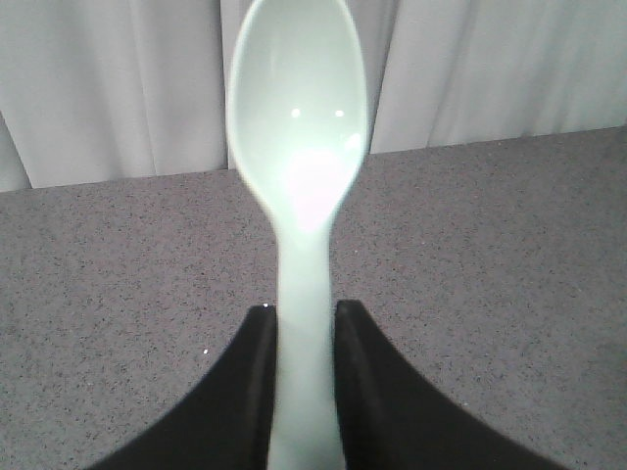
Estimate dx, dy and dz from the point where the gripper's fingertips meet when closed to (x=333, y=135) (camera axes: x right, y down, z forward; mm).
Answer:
(9, -54, 29)

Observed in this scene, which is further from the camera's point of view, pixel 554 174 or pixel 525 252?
pixel 554 174

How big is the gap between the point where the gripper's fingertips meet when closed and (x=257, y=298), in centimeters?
44.4

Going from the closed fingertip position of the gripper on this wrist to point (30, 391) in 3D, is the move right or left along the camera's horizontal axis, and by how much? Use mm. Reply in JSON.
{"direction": "left", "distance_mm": 261}

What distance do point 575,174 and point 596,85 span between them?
0.17m

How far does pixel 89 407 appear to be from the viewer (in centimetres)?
45.3

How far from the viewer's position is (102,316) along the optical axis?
1.724 feet

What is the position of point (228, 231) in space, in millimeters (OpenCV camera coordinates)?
(-99, 23, 631)

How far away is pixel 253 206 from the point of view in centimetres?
66.5

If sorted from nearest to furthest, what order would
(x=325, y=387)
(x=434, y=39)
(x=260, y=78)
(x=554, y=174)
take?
(x=325, y=387) < (x=260, y=78) < (x=434, y=39) < (x=554, y=174)

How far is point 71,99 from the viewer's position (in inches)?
24.17

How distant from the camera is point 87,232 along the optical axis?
61.6cm

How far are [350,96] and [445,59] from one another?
581 mm

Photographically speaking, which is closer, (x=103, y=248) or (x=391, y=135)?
(x=103, y=248)

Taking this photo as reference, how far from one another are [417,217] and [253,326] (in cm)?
59.2

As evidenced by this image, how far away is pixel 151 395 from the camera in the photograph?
464 millimetres

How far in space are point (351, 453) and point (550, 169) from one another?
0.78m

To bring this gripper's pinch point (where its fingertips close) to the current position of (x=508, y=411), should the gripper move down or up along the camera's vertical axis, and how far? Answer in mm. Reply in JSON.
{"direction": "down", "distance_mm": 161}

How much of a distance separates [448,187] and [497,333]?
0.25 m

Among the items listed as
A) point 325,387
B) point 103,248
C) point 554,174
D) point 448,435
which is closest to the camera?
point 448,435

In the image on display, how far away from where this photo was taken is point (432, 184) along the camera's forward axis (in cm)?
72.2

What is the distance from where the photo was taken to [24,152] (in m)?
0.64

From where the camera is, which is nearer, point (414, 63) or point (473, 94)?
point (414, 63)

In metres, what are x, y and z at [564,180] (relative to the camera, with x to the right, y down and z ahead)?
(0.397, -0.051, 0.744)

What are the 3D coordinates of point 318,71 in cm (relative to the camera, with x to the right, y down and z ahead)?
(0.5, -4.5, 15.2)

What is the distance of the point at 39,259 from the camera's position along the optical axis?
0.58m

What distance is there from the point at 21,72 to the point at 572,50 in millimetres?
771
